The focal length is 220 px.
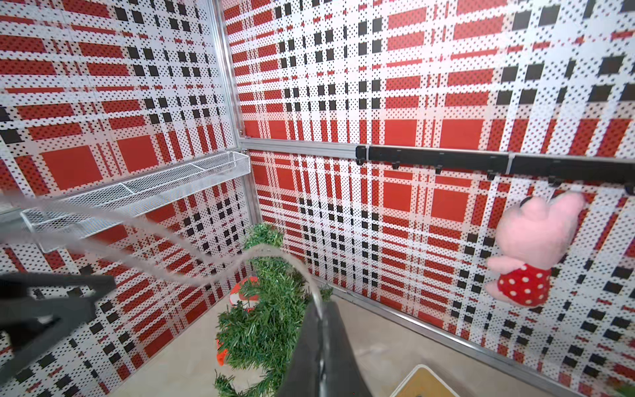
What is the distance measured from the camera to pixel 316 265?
2.720ft

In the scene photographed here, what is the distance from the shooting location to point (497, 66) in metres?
0.370

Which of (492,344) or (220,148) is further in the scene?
(220,148)

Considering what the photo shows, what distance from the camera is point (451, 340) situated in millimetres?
587

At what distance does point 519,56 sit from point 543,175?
0.182m

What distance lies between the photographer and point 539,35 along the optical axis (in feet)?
1.092

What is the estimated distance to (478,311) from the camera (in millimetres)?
565

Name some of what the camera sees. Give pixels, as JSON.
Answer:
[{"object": "string light", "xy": [268, 250]}]

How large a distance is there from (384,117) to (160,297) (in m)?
0.756

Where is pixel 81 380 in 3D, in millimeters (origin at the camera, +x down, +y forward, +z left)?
(401, 516, 554)

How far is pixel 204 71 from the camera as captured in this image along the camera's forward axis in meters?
0.645

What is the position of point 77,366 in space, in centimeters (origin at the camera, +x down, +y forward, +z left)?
(36.3, 50.6, 55.3)

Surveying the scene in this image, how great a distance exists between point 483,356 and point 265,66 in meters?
0.905

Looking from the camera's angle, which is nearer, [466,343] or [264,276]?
[264,276]

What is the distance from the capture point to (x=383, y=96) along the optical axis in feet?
1.583

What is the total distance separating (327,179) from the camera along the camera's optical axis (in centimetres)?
65.3

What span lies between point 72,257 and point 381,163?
2.338 feet

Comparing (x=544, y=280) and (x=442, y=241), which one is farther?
(x=442, y=241)
